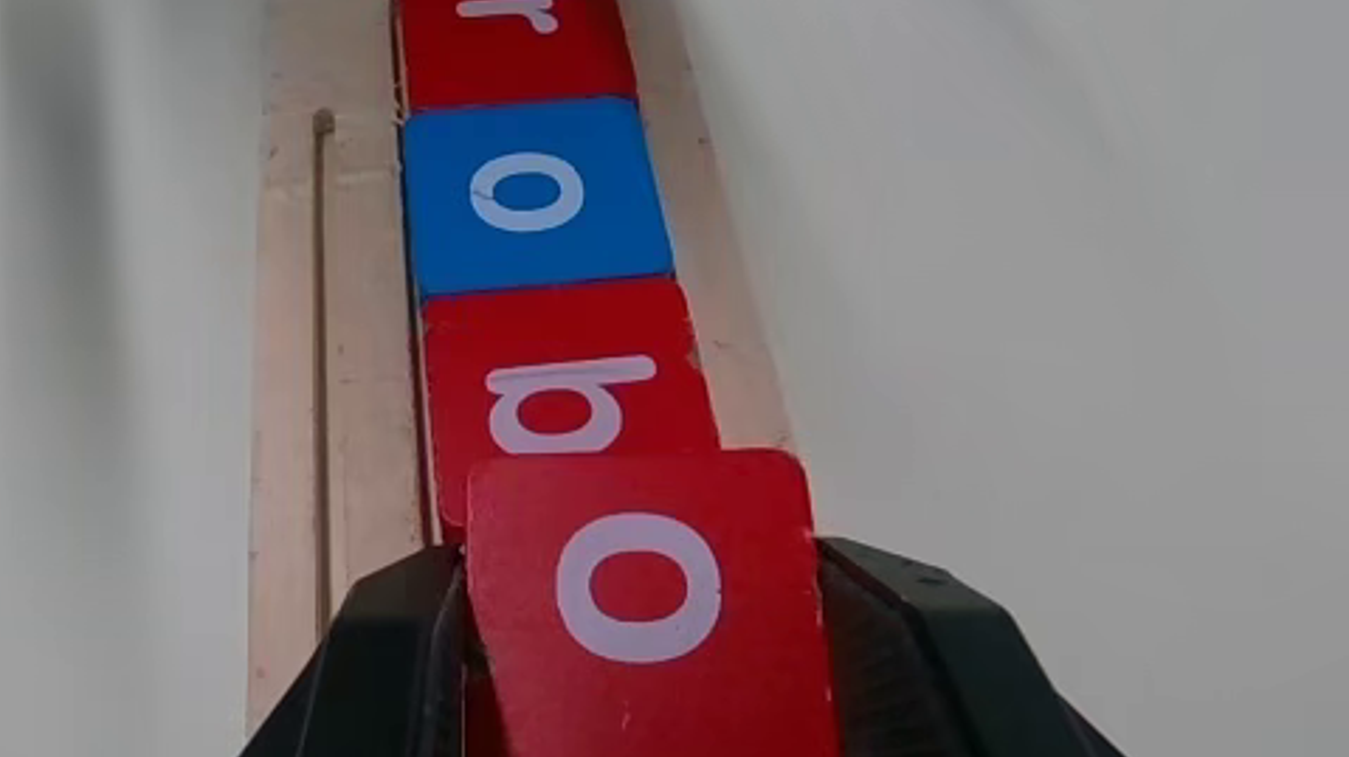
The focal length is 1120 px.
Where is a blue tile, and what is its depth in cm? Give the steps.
Location: (525, 195)
Edges: (406, 207), (655, 183)
Size in pixels = √((655 − 406)² + (207 − 183)²) = 250 px
Real size ≈ 3.1 cm
Distance = focal length × real size / size in pixels = 1120 × 3.1 / 250 = 13.9 cm
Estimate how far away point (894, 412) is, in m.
0.14
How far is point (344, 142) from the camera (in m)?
0.15
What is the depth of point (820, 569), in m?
0.10
